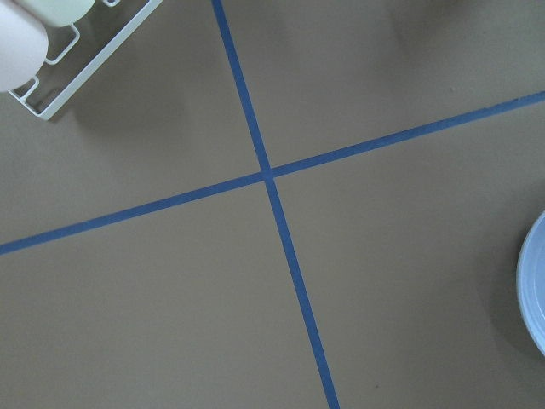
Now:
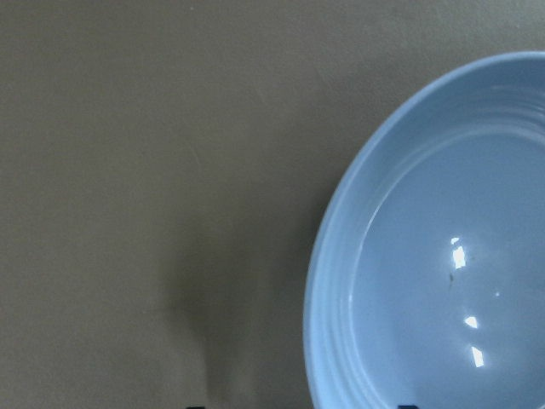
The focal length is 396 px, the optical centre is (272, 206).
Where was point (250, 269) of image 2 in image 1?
[492, 253]
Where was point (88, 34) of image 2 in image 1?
[437, 155]
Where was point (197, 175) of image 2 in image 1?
[473, 211]
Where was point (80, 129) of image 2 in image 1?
[431, 191]
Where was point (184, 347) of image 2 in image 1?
[463, 283]
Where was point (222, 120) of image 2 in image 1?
[485, 189]
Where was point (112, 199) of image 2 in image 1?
[440, 219]
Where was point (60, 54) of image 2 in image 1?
[426, 163]
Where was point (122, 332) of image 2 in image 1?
[439, 273]
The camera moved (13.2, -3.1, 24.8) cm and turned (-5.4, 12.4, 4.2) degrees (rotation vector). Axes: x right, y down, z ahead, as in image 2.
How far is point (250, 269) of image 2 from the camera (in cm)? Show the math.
Match in image 1: (492, 253)
Lens distortion: small
With the camera's turn undone = (492, 253) rotated by (5.4, -12.4, -4.2) degrees = (391, 201)
Parallax in x = 391 − 250 = 141 px
Pixels from centre = 391 − 272 = 119 px
Depth = (focal length × move right − pixels from centre × move ahead) / parallax = (396 × 13.2 − 119 × 24.8) / 141 = (5227.2 − 2951.2) / 141 = 2276 / 141 = 16.1 cm
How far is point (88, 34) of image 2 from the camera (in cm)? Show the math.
Match in image 1: (437, 155)
Lens distortion: small
With the camera's turn undone = (437, 155) rotated by (5.4, -12.4, -4.2) degrees = (340, 112)
Parallax in x = 340 − 88 = 252 px
Pixels from centre = 340 − 272 = 68 px
Depth = (focal length × move right − pixels from centre × move ahead) / parallax = (396 × 13.2 − 68 × 24.8) / 252 = (5227.2 − 1686.4) / 252 = 3540.8 / 252 = 14.1 cm
